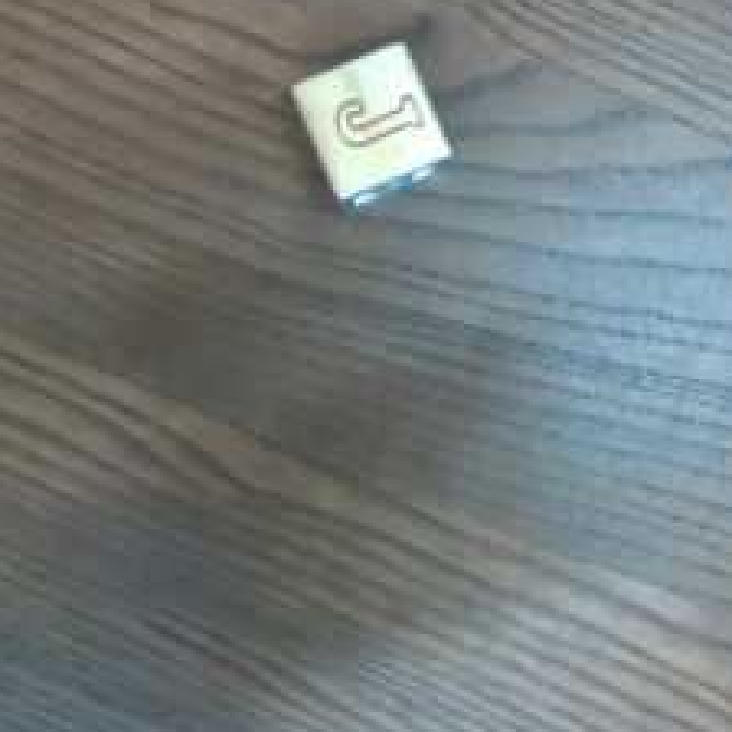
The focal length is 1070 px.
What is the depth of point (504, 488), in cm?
28.3
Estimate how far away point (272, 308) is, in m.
0.282
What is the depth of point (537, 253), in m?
0.287
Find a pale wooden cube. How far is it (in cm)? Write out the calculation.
Location: (367, 109)
Edge pixels: (346, 63), (398, 187)
Size in pixels = √((398 - 346)² + (187 - 63)²) = 134 px
True size ≈ 3.2 cm
Distance from the camera = focal length · true size / size in pixels = 1070 · 3.2 / 134 = 25.6 cm
